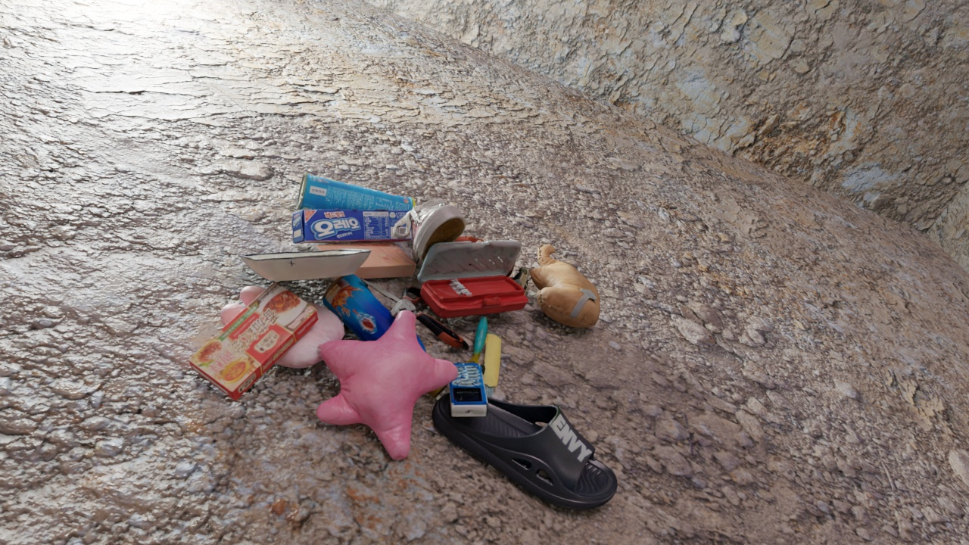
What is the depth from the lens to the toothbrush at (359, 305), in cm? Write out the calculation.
Opposite edges: (353, 275), (358, 335)
Real size across the view ≈ 9.7 cm
Size in pixels = √((358 - 353)² + (335 - 275)²) = 60 px
Focal length ≈ 690 px
Distance from the camera = focal length × real size / size in pixels = 690 × 9.7 / 60 = 111.5 cm
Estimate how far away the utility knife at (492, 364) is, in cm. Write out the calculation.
Opposite edges: (494, 333), (489, 396)
Real size across the view ≈ 9.9 cm
Size in pixels = √((494 - 489)² + (396 - 333)²) = 63 px
Distance from the camera = focal length × real size / size in pixels = 690 × 9.9 / 63 = 108.4 cm
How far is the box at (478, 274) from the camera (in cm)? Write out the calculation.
Opposite edges: (419, 289), (525, 290)
Real size across the view ≈ 17.6 cm
Size in pixels = √((525 - 419)² + (290 - 289)²) = 106 px
Distance from the camera = focal length × real size / size in pixels = 690 × 17.6 / 106 = 114.6 cm
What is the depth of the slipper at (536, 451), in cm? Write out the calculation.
Opposite edges: (448, 393), (613, 497)
Real size across the view ≈ 25.9 cm
Size in pixels = √((613 - 448)² + (497 - 393)²) = 195 px
Distance from the camera = focal length × real size / size in pixels = 690 × 25.9 / 195 = 91.6 cm
